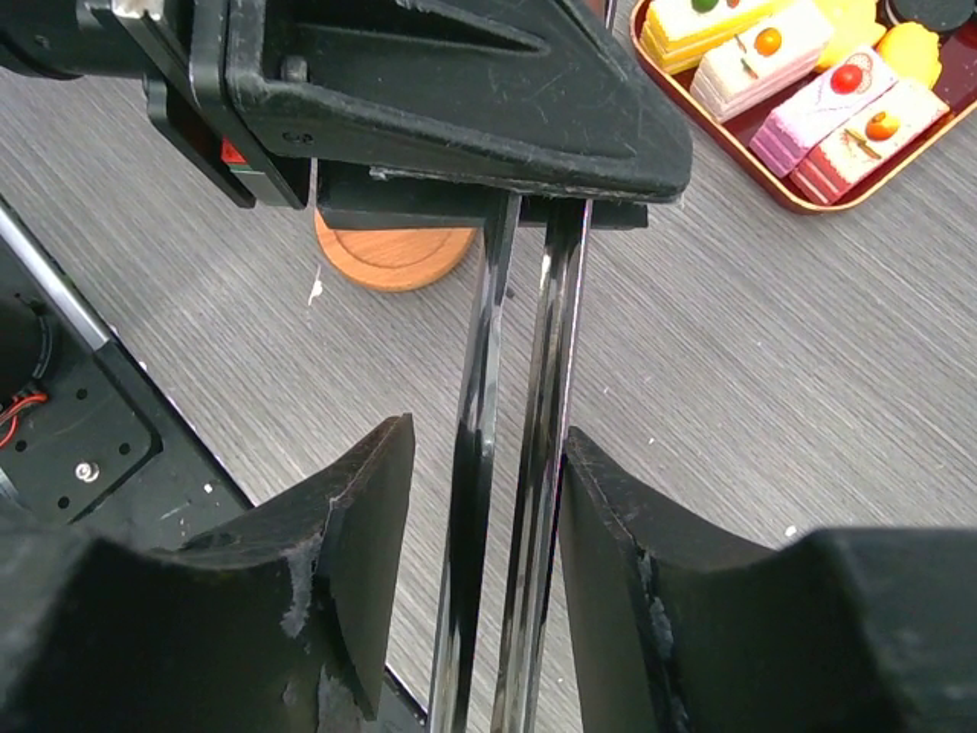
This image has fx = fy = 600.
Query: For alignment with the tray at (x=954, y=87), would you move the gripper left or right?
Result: right
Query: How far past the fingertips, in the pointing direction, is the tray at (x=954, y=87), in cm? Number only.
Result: 25.5
